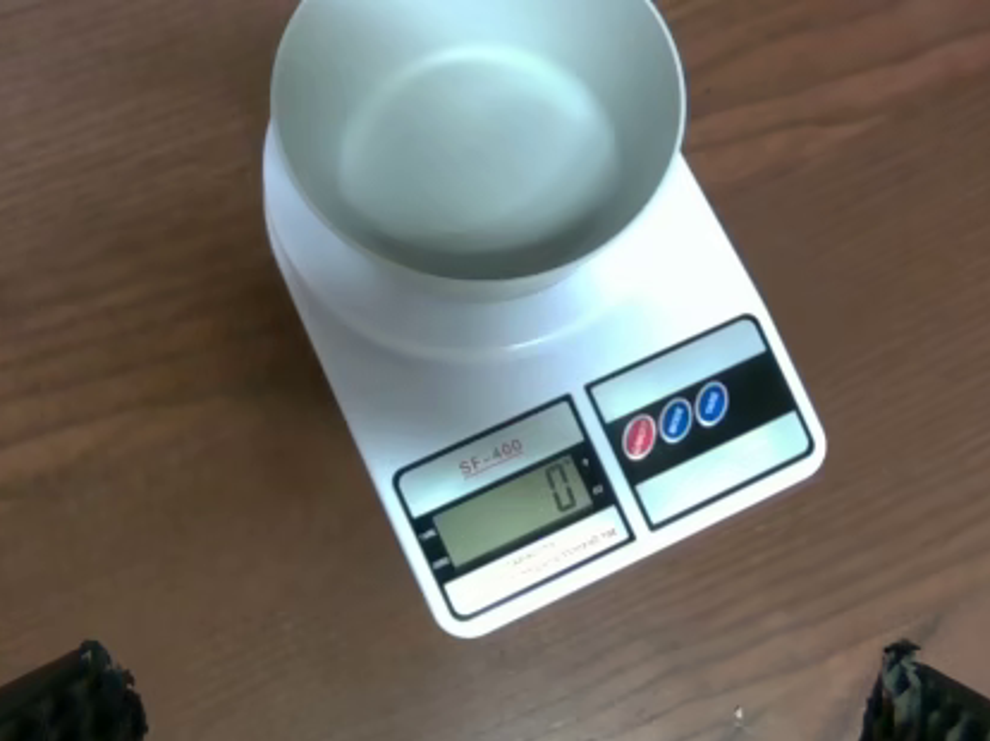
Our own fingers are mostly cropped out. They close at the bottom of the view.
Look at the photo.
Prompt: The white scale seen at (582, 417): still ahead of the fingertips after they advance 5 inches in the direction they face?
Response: Yep

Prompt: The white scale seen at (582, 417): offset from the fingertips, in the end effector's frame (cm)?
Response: Right: 2.7 centimetres, down: 4.2 centimetres, forward: 17.3 centimetres

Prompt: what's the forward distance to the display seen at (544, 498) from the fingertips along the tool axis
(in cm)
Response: 15.7 centimetres

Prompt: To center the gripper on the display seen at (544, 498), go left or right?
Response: Right

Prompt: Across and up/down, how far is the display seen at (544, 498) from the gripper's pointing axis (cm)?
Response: Right: 1.3 centimetres, down: 6.5 centimetres

